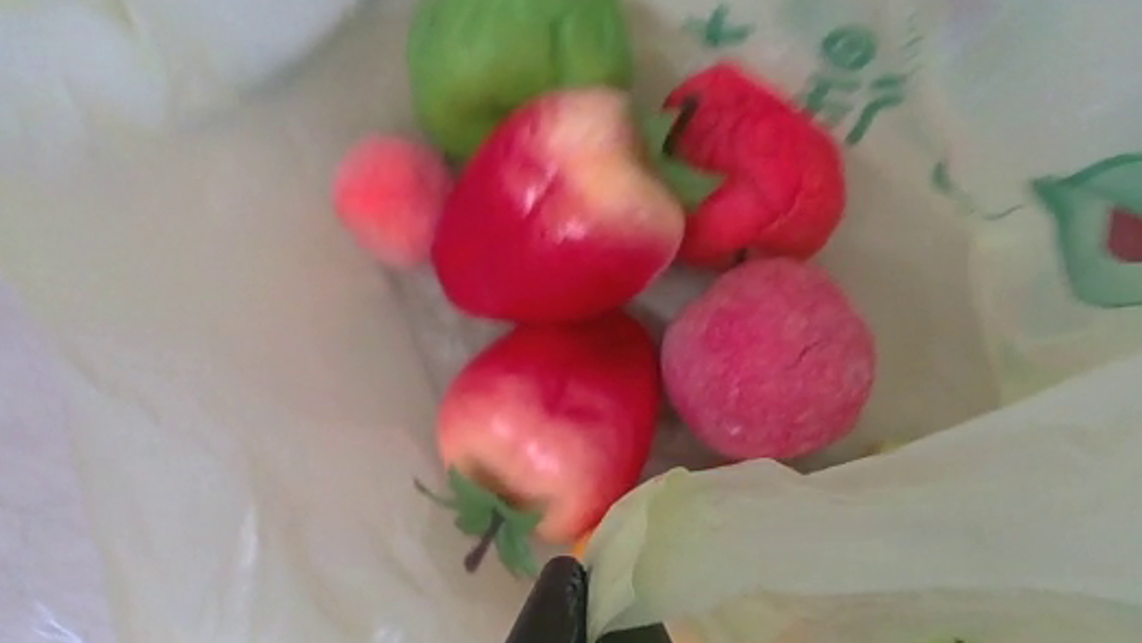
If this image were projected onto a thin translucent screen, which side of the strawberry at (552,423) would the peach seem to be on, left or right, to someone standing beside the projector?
right

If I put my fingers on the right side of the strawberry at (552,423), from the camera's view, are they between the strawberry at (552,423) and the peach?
yes

